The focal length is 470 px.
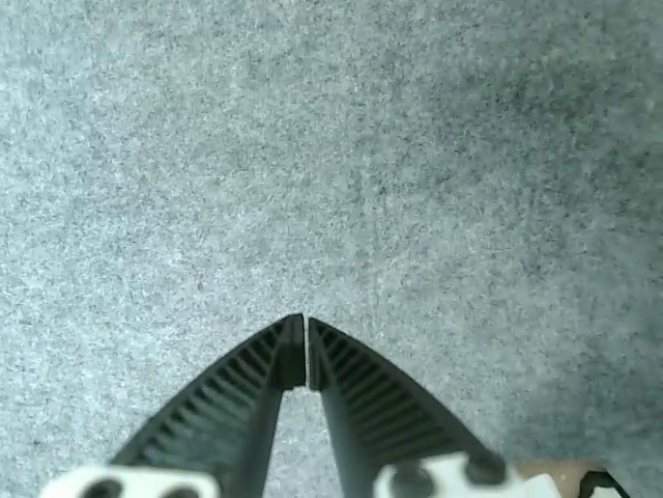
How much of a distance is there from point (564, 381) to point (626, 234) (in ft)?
0.263

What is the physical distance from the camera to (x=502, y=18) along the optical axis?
0.224m

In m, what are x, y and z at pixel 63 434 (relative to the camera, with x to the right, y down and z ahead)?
(-0.172, 0.120, 0.305)

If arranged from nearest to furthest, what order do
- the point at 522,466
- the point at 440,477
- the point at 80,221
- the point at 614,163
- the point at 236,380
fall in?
the point at 440,477 < the point at 236,380 < the point at 614,163 < the point at 522,466 < the point at 80,221

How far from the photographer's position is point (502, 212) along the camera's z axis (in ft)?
0.779

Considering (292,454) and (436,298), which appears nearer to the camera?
(436,298)

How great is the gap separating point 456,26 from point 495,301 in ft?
0.454

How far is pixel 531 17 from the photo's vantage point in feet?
0.729

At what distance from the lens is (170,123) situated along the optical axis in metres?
0.261

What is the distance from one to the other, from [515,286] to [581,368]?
0.054 m

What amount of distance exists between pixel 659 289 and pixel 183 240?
0.821 ft

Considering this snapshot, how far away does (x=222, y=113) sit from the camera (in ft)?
0.838

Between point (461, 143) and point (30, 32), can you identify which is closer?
point (461, 143)

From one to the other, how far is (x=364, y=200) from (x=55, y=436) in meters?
0.253

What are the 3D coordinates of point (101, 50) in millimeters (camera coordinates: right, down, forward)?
(-128, -111, 263)

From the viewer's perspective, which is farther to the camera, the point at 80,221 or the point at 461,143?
the point at 80,221

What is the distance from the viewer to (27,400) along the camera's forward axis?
0.306 metres

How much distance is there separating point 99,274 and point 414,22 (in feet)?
0.744

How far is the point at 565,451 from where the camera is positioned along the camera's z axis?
24.7 centimetres

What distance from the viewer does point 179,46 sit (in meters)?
0.254

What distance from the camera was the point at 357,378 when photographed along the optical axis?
105 mm

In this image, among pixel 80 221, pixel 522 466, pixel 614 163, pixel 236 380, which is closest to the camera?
pixel 236 380

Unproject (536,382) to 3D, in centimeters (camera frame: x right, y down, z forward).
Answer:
(10.8, 6.9, 24.6)
